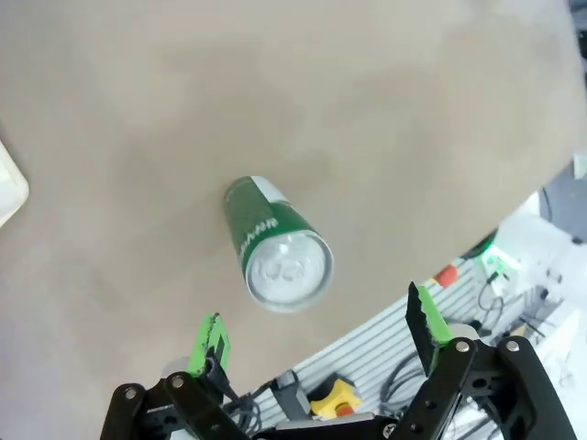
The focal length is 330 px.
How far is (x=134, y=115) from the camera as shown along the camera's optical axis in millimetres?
246

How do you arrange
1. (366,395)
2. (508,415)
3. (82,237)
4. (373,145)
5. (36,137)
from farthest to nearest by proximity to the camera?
(366,395), (373,145), (82,237), (36,137), (508,415)

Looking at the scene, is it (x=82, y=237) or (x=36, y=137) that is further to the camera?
(x=82, y=237)

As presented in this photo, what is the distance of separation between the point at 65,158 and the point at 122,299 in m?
0.148

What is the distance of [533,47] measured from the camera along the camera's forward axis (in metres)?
0.336

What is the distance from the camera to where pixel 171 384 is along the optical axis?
0.092 metres

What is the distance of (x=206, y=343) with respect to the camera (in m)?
0.116

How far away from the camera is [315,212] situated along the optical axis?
0.326m

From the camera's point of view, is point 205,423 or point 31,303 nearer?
point 205,423

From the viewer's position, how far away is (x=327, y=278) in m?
0.193

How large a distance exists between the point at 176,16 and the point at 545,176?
0.545m

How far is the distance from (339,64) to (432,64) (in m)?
0.111

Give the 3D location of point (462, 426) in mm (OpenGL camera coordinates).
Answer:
(469, -561, -721)

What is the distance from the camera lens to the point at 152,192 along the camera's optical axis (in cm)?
27.3

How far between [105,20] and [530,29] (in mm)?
519

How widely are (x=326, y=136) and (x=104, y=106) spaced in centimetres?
20.1

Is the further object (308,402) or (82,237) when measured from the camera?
(308,402)

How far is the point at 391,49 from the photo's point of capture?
28.9 cm

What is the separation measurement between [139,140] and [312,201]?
16.9 centimetres

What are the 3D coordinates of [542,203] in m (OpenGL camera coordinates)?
(0.588, 0.051, -0.633)

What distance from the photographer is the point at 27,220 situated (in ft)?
0.791

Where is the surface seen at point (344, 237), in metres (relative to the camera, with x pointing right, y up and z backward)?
(0.052, -0.013, -0.345)

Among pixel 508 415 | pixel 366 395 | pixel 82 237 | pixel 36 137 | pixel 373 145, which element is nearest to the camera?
pixel 508 415
